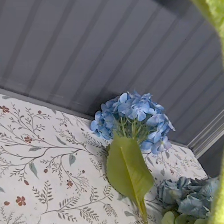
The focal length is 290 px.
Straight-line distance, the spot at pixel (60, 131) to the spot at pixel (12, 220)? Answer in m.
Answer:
0.243 m.
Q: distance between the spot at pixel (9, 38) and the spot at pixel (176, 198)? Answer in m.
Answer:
0.434 m.
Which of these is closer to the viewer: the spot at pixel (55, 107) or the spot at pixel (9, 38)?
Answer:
The spot at pixel (9, 38).
